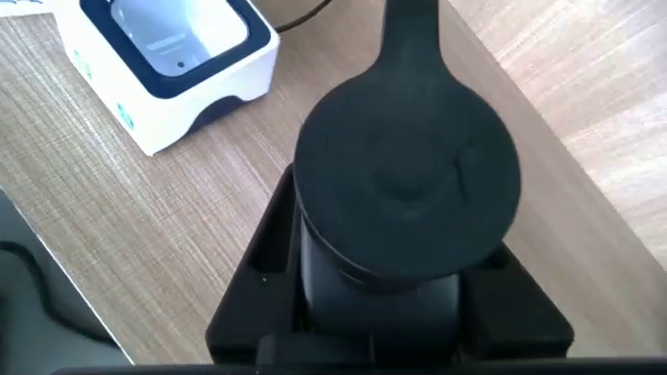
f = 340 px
**How much more distant from the viewpoint is the point at (374, 20) than the white scanner at (167, 56), in m?**
The point at (374, 20) is farther by 0.160 m.

**Report the depth value at the point at (20, 280). Give it in m.**
Maybe 0.701 m.

**is the camera less than 0.1 m away from the point at (168, 39)**
no

**What depth would a depth sensor at the camera report for the point at (116, 303), in m?**
Estimated at 0.203 m.

**Who is nearer to the camera, the point at (150, 24) or the point at (44, 339)?**
The point at (150, 24) is the nearer one.

**distance from camera to the point at (165, 351), in m?**
I'd say 0.204 m.

**Compute the norm of the vector from the point at (374, 20) to the white scanner at (167, 56). Give it in m.**
Close to 0.236 m.

